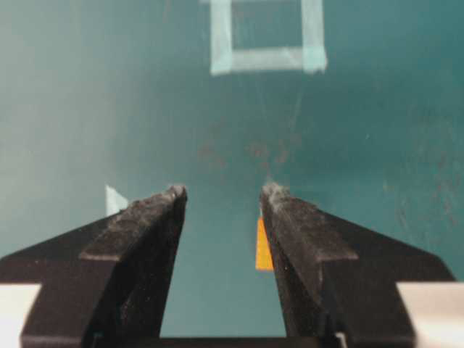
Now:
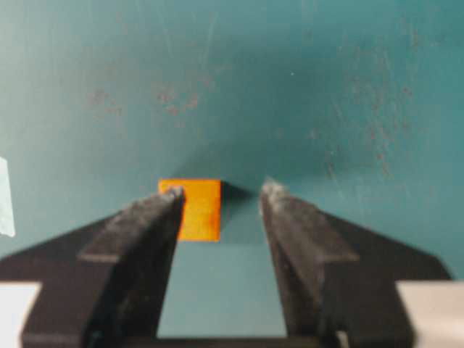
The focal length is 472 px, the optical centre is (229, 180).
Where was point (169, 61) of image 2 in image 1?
[263, 124]
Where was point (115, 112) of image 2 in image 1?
[218, 164]
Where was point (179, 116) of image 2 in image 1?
[271, 169]
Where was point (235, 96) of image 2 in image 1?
[318, 153]
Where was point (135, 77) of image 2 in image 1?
[235, 136]
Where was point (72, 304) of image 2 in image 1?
on the gripper
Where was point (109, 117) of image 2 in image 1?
[213, 168]
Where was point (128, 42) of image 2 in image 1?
[230, 108]
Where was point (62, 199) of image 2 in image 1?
hidden
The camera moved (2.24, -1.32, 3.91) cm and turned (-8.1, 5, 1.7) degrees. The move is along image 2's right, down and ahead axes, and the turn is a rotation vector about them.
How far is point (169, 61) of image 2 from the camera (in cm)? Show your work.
Same point in image 1: (263, 124)
Lens distortion: small
Corrected for the turn = (263, 124) rotated by (8.1, -5, -1.7) degrees = (219, 54)
Disparity in x = 219 - 169 = 50 px
Pixels from centre = 219 - 229 = -10 px
Depth = (focal length * move right - pixels from centre * move ahead) / disparity = (472 * 2.24 - (-10) * 3.91) / 50 = (1057.28 - (-39.1)) / 50 = 1096.38 / 50 = 21.9 cm
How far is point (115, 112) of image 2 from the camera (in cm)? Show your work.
Same point in image 1: (218, 164)
Lens distortion: small
Corrected for the turn = (218, 164) rotated by (8.1, -5, -1.7) degrees = (175, 97)
Disparity in x = 175 - 115 = 60 px
Pixels from centre = 175 - 229 = -54 px
Depth = (focal length * move right - pixels from centre * move ahead) / disparity = (472 * 2.24 - (-54) * 3.91) / 60 = (1057.28 - (-211.14)) / 60 = 1268.42 / 60 = 21.1 cm
